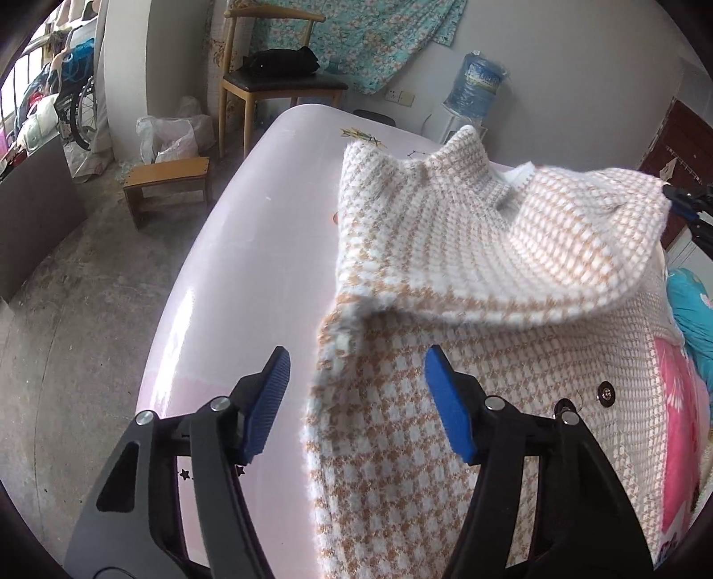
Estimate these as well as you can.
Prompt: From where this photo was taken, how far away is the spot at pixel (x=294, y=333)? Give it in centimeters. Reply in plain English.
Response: The camera is separated from the spot at pixel (x=294, y=333) by 15.0 centimeters.

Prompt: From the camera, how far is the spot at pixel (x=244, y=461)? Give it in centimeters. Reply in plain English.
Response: The range from the camera to the spot at pixel (x=244, y=461) is 6.0 centimeters.

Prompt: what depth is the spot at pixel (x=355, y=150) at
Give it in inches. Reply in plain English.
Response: Looking through the camera, the spot at pixel (x=355, y=150) is about 8.7 inches away.

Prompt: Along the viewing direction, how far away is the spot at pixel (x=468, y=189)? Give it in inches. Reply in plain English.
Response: In this image, the depth of the spot at pixel (x=468, y=189) is roughly 11.8 inches.

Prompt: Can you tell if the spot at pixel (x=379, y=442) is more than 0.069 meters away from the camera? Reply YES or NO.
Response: YES.

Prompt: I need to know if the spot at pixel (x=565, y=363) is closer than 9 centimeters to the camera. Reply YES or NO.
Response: NO.

